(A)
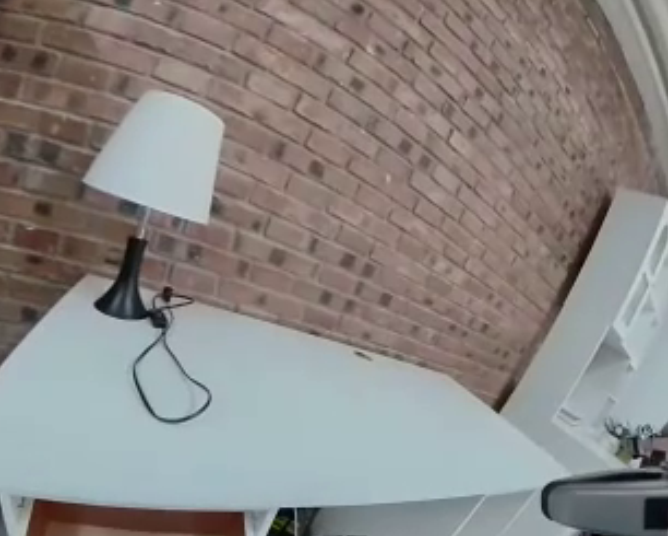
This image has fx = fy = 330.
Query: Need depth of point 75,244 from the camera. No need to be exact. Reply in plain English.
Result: 65 centimeters.
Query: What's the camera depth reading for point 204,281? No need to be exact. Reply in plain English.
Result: About 79 centimeters from the camera.
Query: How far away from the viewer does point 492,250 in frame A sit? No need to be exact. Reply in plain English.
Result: Maybe 120 centimeters.
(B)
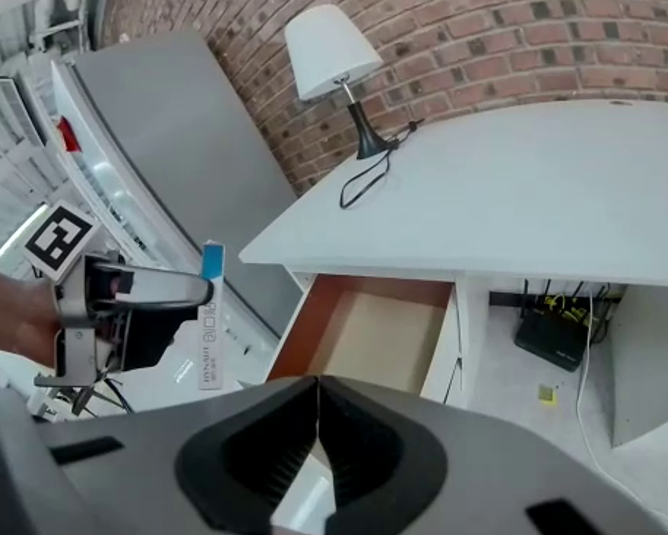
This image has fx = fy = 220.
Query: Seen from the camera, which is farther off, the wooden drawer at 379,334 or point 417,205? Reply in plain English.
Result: The wooden drawer at 379,334 is the farther one.
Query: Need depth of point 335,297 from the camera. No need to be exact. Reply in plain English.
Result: Depth: 52 centimeters.
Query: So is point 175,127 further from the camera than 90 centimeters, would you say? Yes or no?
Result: No
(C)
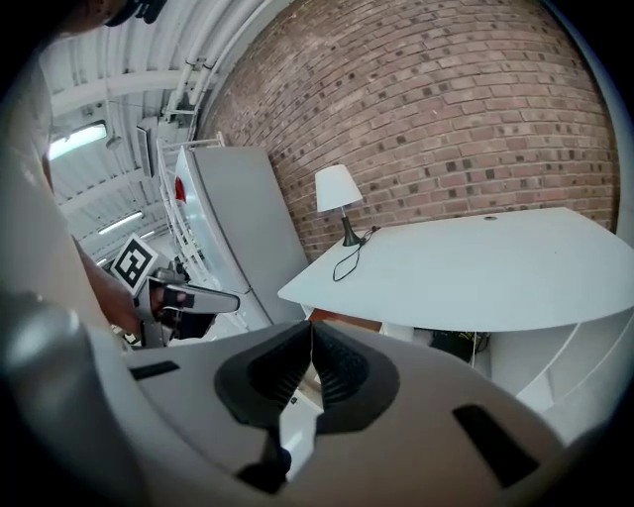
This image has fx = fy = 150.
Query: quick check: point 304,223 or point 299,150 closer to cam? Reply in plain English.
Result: Point 299,150, I think.
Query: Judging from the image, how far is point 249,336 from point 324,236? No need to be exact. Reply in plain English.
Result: Roughly 100 centimeters.
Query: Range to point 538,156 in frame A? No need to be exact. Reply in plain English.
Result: Point 538,156 in frame A sits about 119 centimeters away.
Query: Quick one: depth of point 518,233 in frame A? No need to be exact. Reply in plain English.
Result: Estimated at 124 centimeters.
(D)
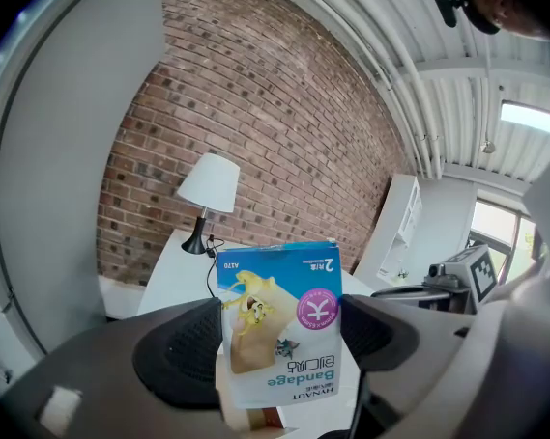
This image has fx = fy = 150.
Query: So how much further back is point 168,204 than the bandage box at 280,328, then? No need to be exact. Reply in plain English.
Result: The gap is 54 centimeters.
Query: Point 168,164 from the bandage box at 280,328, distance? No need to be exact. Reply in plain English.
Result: Estimated: 77 centimeters.
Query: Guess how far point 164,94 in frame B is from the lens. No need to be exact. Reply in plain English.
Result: Roughly 50 centimeters from the viewpoint.
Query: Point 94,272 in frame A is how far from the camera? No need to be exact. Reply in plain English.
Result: It's 68 centimeters away.
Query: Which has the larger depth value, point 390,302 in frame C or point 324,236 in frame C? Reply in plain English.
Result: Point 324,236 in frame C lies farther out.
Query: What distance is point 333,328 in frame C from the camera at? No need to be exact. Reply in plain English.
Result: Depth: 9 centimeters.
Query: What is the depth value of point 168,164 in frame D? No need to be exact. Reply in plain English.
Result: It's 57 centimeters away.
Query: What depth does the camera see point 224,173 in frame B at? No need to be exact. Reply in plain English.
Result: It's 70 centimeters away.
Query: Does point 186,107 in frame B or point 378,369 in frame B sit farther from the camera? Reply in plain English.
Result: point 186,107 in frame B
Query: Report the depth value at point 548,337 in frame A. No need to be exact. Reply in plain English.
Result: Approximately 141 centimeters.
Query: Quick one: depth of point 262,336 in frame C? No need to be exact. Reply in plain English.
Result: About 8 centimeters from the camera.
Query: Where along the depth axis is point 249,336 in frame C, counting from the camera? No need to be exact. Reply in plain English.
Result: Somewhere near 7 centimeters.
